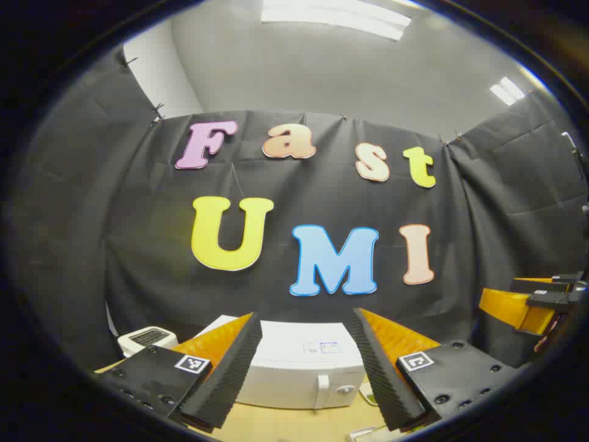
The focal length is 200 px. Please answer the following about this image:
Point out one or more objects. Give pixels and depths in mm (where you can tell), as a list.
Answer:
- white box-shaped microwave oven (300, 368): 314 mm
- round knob (345, 389)
- white toaster (146, 337)

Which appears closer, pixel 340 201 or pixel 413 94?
pixel 340 201

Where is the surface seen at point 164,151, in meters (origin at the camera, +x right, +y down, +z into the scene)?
(-0.715, -0.429, 0.838)

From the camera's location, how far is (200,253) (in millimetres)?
703

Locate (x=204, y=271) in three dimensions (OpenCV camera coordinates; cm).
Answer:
(-35.3, 22.1, 68.7)

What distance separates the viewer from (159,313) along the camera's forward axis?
60.0 centimetres

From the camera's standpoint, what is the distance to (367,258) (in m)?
0.76

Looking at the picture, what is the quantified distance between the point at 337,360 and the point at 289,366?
112mm

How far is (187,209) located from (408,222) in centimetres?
100.7

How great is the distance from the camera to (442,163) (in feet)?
3.11

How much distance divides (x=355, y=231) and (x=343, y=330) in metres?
0.45

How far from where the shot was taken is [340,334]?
1.587 feet

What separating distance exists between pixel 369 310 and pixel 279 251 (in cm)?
46.9

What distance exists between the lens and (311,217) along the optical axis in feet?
2.62

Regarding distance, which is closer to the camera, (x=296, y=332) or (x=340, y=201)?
(x=296, y=332)

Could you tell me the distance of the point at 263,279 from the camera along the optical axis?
2.331 feet

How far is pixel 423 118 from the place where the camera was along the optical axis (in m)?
1.73

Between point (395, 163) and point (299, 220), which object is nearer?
point (299, 220)
